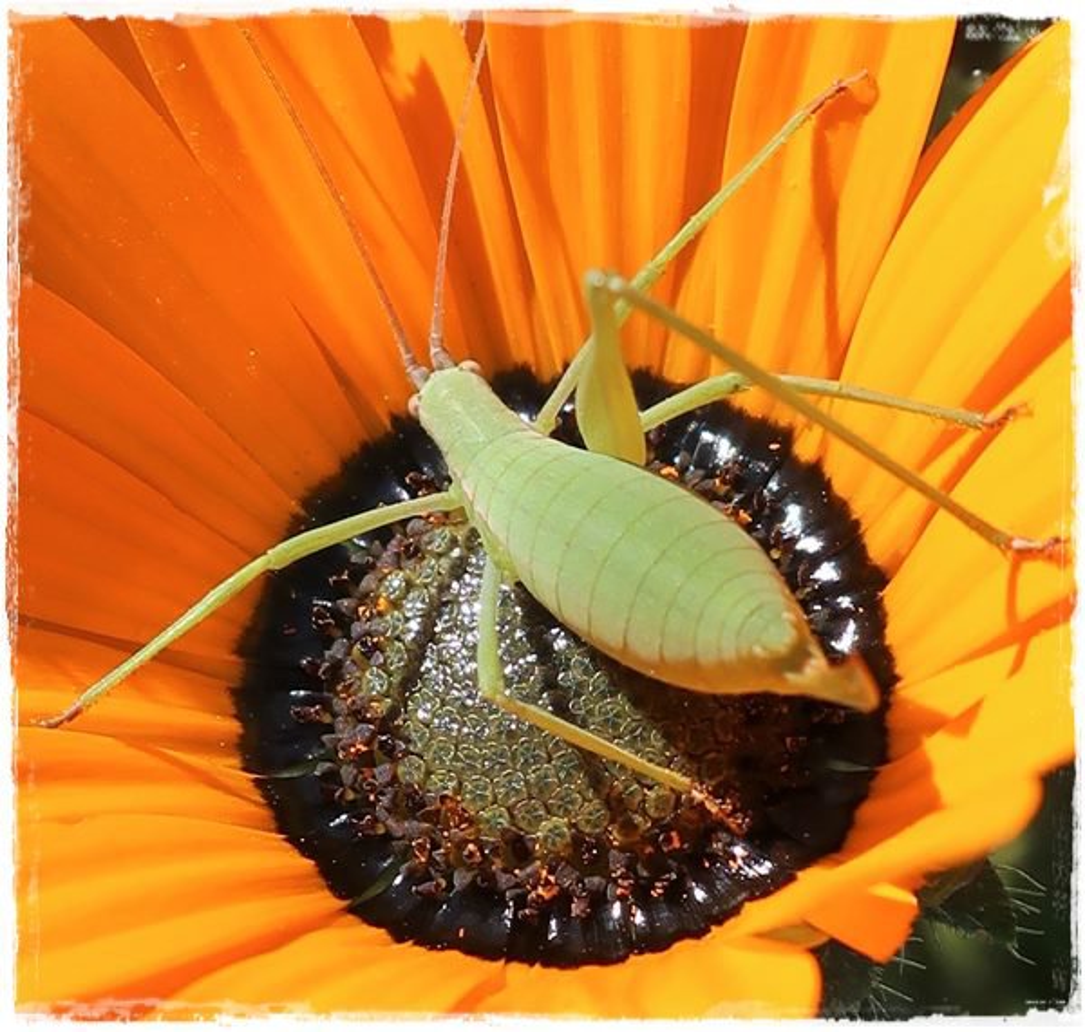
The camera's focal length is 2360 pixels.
(1) What's the camera depth reading for the spot at pixel (170, 595)?
Solution: 78 mm
(2) What is the distance between the camera and the dark flower disc at (519, 788)?
Solution: 71 mm
(3) In this picture, how far from the camera is the spot at pixel (720, 769)?
Solution: 70 mm
(4) Please determine how far apart the dark flower disc at (519, 788) and the spot at pixel (170, 595) are.
Solution: 15 mm
(5) How far is the spot at pixel (720, 769) located from the spot at pixel (400, 33)?
Solution: 25 mm
(6) Depth of the spot at pixel (198, 626) from the viewer?
Solution: 78 mm
